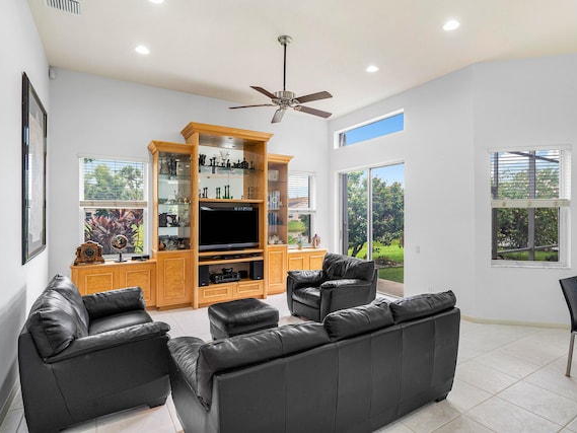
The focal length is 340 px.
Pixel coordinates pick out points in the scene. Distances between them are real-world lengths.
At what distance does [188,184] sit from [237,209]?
0.89m

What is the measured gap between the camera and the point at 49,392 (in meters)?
2.20

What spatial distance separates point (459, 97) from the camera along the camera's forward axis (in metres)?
4.72

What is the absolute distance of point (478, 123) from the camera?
4.55m

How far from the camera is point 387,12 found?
3.35m

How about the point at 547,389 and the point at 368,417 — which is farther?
the point at 547,389

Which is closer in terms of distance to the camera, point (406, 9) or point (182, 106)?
point (406, 9)

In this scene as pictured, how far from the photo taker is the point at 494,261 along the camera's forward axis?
181 inches

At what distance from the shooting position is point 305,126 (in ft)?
23.0

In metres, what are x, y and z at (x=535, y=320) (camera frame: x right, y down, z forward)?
(3.28, 1.38, 4.36)

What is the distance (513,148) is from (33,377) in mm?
5507

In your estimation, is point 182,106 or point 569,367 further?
point 182,106

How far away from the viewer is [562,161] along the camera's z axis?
4.33 meters

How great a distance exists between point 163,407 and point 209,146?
4095 mm

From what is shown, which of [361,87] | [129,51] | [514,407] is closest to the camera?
[514,407]

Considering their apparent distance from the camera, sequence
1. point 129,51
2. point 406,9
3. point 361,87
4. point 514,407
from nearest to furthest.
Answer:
point 514,407 → point 406,9 → point 129,51 → point 361,87

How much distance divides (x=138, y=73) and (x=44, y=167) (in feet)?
6.06

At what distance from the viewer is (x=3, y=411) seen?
2.49 meters

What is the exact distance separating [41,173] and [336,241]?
5.16 meters

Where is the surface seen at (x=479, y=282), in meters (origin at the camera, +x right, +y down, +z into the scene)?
(2.62, 0.91, 4.55)

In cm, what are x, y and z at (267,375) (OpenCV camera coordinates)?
(-11, 83, 175)

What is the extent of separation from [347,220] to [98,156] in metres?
4.65

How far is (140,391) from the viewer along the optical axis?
251cm
